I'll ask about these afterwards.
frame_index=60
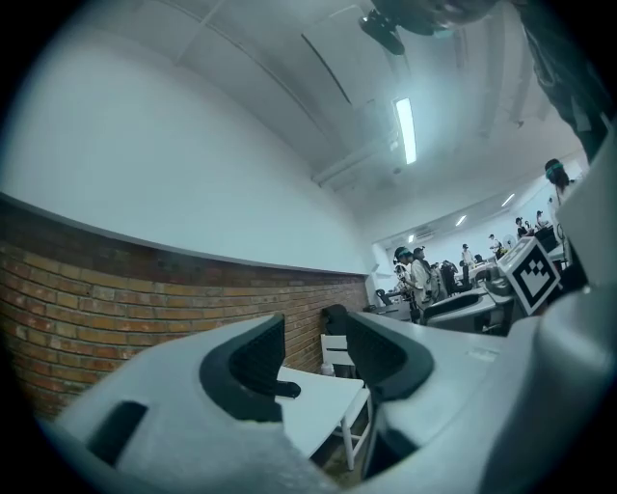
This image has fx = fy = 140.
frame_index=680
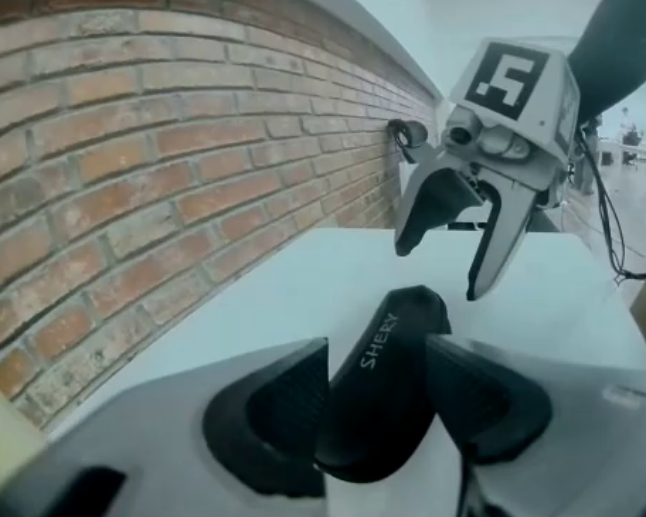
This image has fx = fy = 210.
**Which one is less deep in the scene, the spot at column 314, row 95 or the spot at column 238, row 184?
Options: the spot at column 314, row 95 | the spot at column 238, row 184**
the spot at column 238, row 184

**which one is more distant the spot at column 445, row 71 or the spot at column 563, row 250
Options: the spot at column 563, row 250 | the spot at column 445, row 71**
the spot at column 445, row 71

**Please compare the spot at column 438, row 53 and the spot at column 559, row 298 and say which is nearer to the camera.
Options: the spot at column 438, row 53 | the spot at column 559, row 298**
the spot at column 559, row 298

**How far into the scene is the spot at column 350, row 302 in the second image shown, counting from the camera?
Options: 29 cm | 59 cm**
29 cm

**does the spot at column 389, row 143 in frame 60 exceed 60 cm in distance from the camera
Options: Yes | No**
Yes

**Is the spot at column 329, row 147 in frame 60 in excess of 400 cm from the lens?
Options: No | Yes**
No

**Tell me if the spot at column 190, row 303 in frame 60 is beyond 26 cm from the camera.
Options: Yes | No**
Yes

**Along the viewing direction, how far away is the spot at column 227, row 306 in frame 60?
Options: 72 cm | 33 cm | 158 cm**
72 cm

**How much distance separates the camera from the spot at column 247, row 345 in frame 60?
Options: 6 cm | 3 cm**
6 cm

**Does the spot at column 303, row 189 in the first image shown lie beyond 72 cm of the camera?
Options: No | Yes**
Yes

